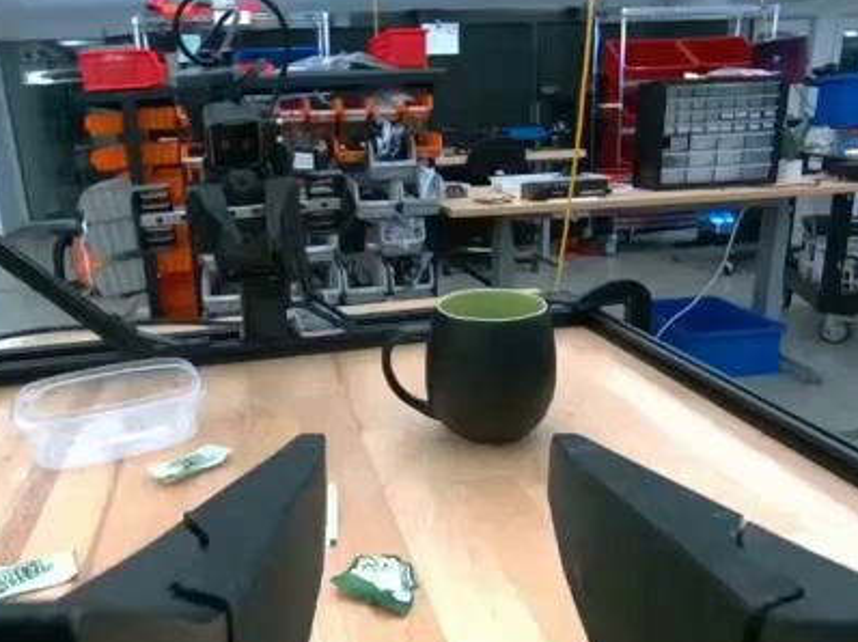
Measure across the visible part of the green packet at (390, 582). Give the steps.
Actual size ≈ 4.1 cm
Edge pixels: (348, 567), (415, 592)
Size in pixels = √((415 − 348)² + (592 − 567)²) = 72 px
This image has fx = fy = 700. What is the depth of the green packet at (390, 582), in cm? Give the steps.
Distance = focal length × actual size / size in pixels = 700 × 4.1 / 72 = 39.9 cm
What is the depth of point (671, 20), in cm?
464.3
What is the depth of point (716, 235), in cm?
434.1
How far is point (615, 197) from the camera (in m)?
2.363
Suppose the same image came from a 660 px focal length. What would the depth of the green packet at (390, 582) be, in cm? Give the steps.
Distance = focal length × actual size / size in pixels = 660 × 4.1 / 72 = 37.6 cm
